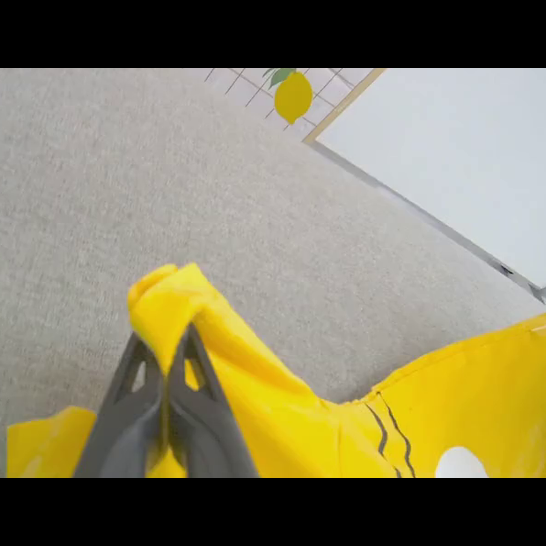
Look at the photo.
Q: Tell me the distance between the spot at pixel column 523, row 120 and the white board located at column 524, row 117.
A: 0.006 meters
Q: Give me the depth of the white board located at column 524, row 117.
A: 1.242 meters
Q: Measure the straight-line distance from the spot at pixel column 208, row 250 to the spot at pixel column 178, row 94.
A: 0.145 meters
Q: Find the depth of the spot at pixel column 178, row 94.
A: 0.323 meters
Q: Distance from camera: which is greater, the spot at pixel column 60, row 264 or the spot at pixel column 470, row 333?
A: the spot at pixel column 470, row 333
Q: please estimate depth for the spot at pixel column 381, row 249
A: 0.393 meters
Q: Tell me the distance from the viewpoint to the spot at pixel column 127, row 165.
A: 0.236 meters
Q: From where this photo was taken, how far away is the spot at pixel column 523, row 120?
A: 1.245 meters
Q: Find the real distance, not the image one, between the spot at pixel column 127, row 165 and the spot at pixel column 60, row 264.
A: 0.081 meters
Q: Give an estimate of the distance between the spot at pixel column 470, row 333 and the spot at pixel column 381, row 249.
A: 0.105 meters
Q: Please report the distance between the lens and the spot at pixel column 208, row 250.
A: 0.243 meters
